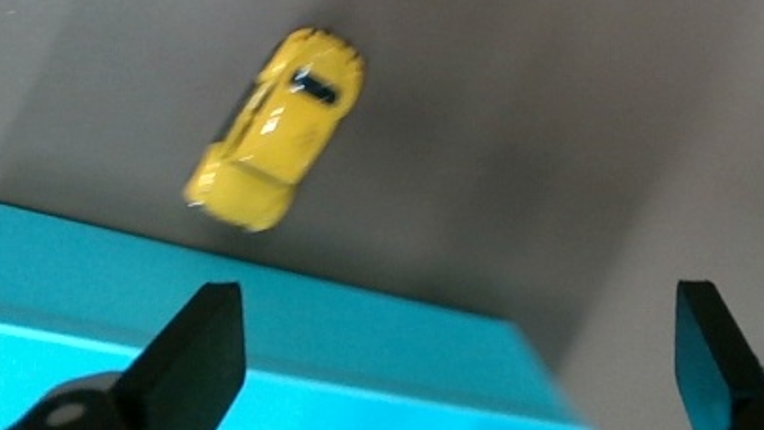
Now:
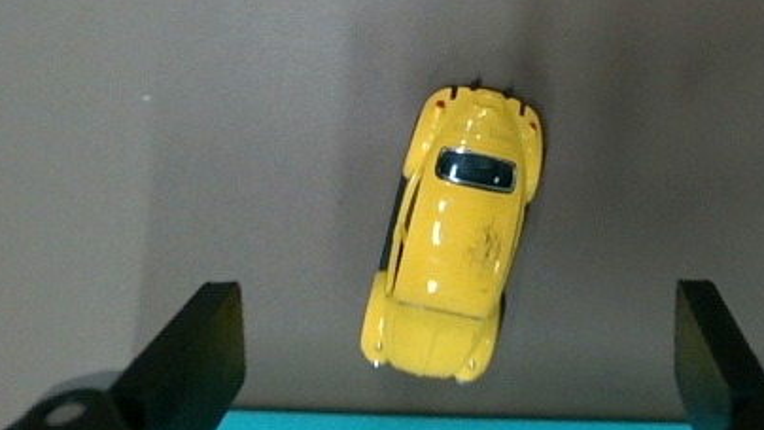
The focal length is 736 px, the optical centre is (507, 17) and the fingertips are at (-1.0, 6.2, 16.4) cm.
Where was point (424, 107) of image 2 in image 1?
[289, 37]
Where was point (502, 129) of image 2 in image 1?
[338, 66]
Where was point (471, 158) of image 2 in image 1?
[313, 79]
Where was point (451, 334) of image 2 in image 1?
[257, 194]
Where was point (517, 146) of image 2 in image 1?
[345, 80]
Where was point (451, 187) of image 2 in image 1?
[294, 96]
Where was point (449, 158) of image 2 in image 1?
[297, 76]
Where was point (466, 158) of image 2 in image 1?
[309, 79]
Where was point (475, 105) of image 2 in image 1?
[325, 44]
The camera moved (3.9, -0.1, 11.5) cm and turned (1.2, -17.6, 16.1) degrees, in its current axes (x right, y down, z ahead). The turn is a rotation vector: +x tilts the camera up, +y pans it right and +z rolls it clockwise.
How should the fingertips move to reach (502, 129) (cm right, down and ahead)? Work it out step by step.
Match in image 1: (338, 66)
Lens distortion: small
Corrected for the turn = (338, 66) rotated by (-1.2, 17.6, -16.1) degrees = (586, 93)
Parallax in x = 586 - 502 = 84 px
Pixels from centre = 586 - 507 = 79 px
Depth = (focal length * move right - pixels from centre * move ahead) / parallax = (736 * 3.9 - 79 * 11.5) / 84 = (2870.4 - 908.5) / 84 = 1961.9 / 84 = 23.4 cm
Right of the camera = (x - centre x) * depth / focal length = (502 - 507) * 23.4 / 736 = -0.2 cm
Down from the camera = (y - centre y) * depth / focal length = (129 - 17) * 23.4 / 736 = 3.6 cm
Offset = (right, down, depth) - fingertips = (-0.2, 3.6, 23.4) - (-1.0, 6.2, 16.4) = (0.8, -2.6, 7.0) cm
Between the fingers? no
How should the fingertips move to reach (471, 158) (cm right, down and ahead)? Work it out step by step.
Match in image 1: (313, 79)
Lens distortion: small
Corrected for the turn = (313, 79) rotated by (-1.2, 17.6, -16.1) degrees = (566, 111)
Parallax in x = 566 - 471 = 95 px
Pixels from centre = 566 - 507 = 59 px
Depth = (focal length * move right - pixels from centre * move ahead) / parallax = (736 * 3.9 - 59 * 11.5) / 95 = (2870.4 - 678.5) / 95 = 2191.9 / 95 = 23.1 cm
Right of the camera = (x - centre x) * depth / focal length = (471 - 507) * 23.1 / 736 = -1.1 cm
Down from the camera = (y - centre y) * depth / focal length = (158 - 17) * 23.1 / 736 = 4.4 cm
Offset = (right, down, depth) - fingertips = (-1.1, 4.4, 23.1) - (-1.0, 6.2, 16.4) = (-0.1, -1.8, 6.7) cm
Between the fingers? no
